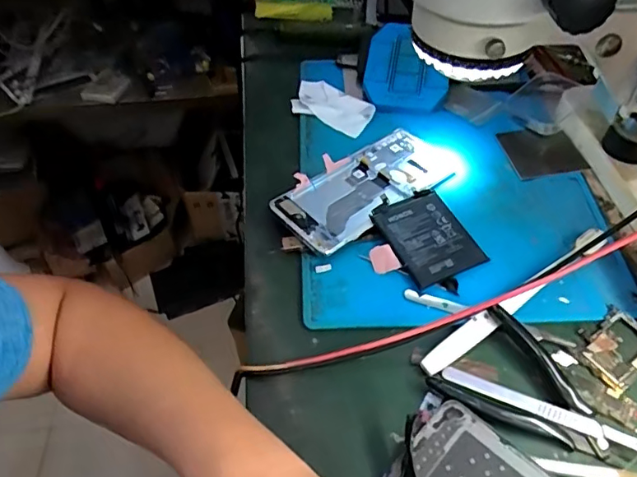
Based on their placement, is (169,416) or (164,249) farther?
(164,249)

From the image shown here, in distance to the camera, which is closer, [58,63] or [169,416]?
[169,416]

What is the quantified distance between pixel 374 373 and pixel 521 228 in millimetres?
177

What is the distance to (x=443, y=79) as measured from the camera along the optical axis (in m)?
0.530

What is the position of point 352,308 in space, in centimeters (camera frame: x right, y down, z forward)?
(2.5, 5.1, 38.4)

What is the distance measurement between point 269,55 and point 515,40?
31.5cm

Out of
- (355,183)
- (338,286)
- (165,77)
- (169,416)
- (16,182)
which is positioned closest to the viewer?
(169,416)

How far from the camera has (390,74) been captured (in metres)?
0.528

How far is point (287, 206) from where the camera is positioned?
0.431 metres

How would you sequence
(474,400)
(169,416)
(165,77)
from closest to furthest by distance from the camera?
(169,416) → (474,400) → (165,77)

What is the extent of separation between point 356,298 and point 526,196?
0.587ft

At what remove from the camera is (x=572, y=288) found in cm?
38.6

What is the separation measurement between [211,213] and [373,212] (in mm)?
848

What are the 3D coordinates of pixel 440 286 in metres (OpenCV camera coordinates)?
(0.090, 0.036, 0.391)

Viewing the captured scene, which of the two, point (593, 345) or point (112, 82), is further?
point (112, 82)

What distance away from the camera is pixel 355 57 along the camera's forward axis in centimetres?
56.9

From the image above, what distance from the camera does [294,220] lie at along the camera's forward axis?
0.421 metres

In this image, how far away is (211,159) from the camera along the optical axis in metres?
1.183

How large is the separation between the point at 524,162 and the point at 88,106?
0.800m

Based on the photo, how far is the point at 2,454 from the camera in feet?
3.273

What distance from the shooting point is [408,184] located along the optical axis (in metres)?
0.454

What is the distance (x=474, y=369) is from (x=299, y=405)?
119 millimetres

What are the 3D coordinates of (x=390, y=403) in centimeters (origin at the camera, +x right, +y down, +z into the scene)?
(4.6, 10.6, 33.9)
